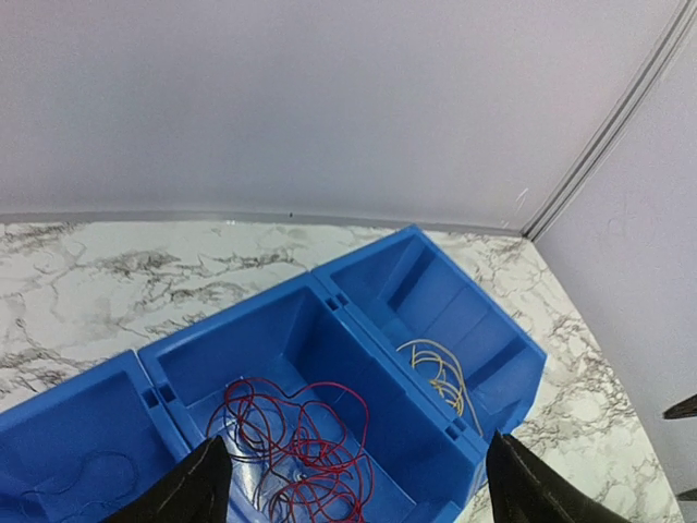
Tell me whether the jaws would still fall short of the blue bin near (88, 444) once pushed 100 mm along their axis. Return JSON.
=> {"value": false}
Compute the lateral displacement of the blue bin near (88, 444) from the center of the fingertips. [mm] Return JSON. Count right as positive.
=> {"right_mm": -205}
